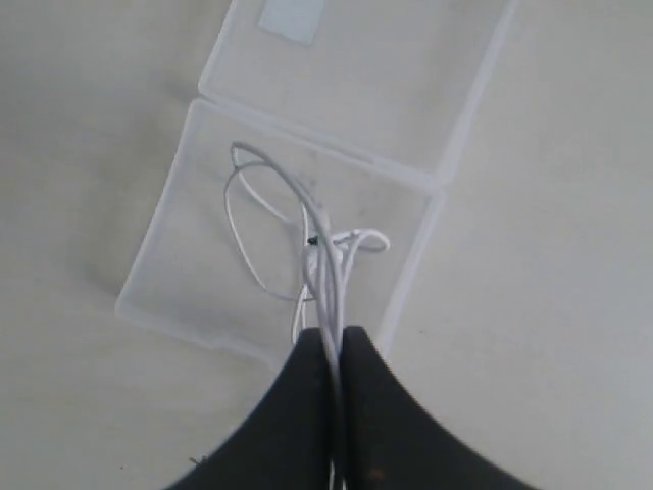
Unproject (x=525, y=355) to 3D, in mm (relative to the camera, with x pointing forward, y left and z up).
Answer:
(219, -87, -56)

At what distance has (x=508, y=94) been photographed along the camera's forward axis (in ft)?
0.72

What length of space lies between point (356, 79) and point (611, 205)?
0.12 m

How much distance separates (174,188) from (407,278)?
0.11m

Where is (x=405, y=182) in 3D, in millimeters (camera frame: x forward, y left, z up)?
(220, -35, 19)

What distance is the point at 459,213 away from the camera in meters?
0.22

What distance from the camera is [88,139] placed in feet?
0.73

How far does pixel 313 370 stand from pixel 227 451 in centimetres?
2.7

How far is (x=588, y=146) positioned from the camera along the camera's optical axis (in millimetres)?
220

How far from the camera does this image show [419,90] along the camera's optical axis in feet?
0.72

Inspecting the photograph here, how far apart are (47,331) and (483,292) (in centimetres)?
19.1

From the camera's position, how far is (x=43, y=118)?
223 millimetres

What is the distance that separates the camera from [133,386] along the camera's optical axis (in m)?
0.22

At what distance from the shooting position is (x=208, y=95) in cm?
22.1
